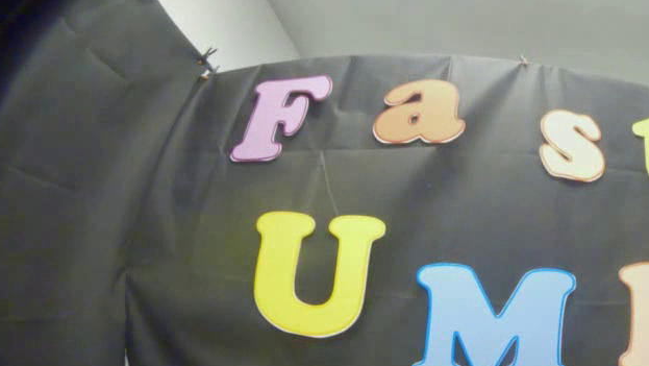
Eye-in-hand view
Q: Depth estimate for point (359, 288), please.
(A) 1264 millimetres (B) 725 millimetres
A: (B)
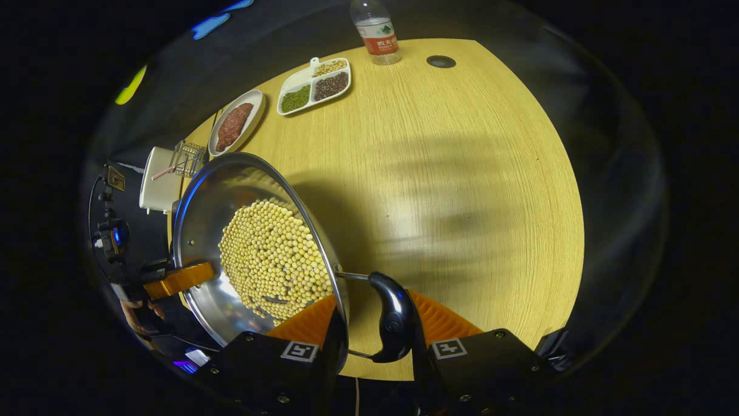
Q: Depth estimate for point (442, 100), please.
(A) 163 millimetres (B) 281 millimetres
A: (A)
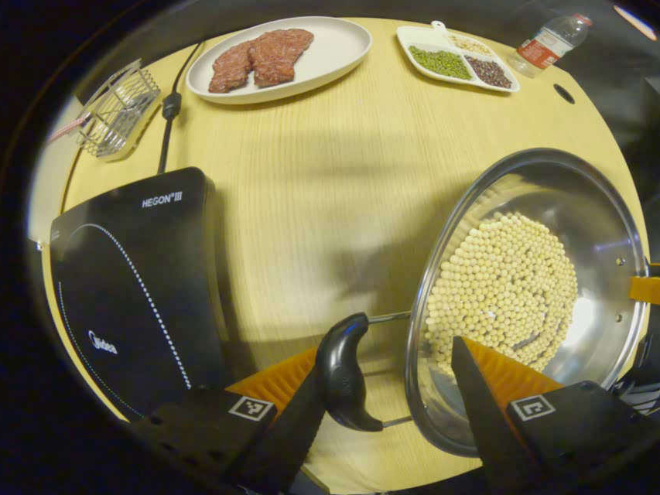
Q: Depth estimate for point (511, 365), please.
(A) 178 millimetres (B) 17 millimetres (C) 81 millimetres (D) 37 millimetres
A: (C)
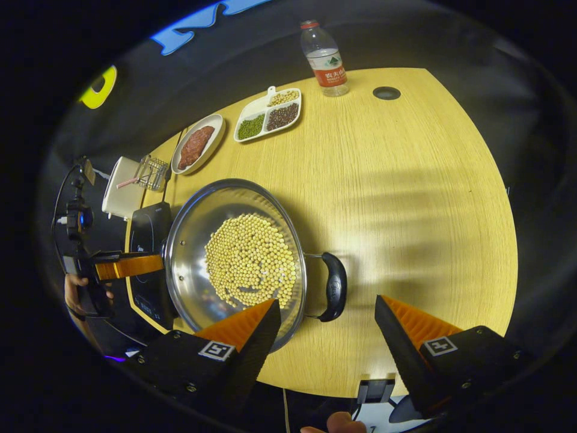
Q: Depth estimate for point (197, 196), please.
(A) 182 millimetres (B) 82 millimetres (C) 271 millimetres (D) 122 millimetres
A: (C)
